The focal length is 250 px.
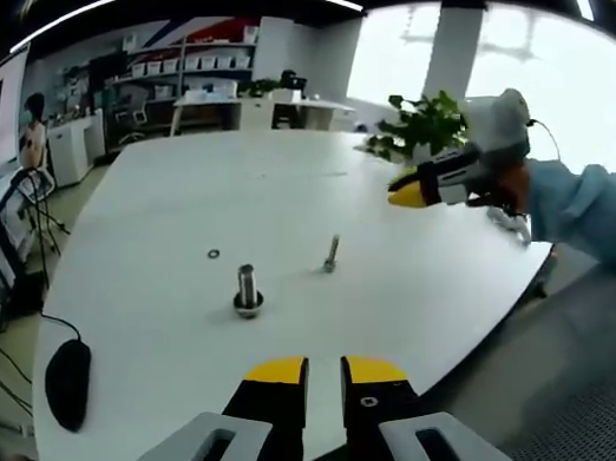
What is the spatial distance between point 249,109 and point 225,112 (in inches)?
74.00

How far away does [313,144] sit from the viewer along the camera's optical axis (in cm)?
100.1

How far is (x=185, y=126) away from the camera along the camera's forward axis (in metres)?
4.075

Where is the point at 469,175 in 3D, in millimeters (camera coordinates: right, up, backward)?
(172, 63, -224)

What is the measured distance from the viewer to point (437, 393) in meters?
0.214

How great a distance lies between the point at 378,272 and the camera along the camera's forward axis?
0.382m

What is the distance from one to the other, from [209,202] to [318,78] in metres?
5.191

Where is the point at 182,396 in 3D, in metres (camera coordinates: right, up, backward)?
(-0.128, -0.162, -0.184)

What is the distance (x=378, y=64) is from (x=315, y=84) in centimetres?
188.1

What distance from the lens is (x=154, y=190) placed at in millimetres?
526

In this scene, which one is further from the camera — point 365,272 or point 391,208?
point 391,208

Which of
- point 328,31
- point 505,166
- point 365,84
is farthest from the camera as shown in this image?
point 328,31

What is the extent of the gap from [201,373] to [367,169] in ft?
2.559

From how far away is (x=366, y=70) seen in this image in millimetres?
3369

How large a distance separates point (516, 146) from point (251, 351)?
358 mm

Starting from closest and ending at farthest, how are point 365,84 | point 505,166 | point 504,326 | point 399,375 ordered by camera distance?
point 399,375 < point 505,166 < point 504,326 < point 365,84

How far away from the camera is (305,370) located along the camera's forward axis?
9.2cm

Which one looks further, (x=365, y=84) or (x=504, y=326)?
(x=365, y=84)

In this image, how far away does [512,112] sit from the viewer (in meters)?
0.159

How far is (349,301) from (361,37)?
463.1 centimetres

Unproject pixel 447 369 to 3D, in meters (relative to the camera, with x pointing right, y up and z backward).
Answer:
(0.172, -0.171, -0.238)

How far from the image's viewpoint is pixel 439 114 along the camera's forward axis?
33.92 inches

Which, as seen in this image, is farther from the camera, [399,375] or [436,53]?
[436,53]
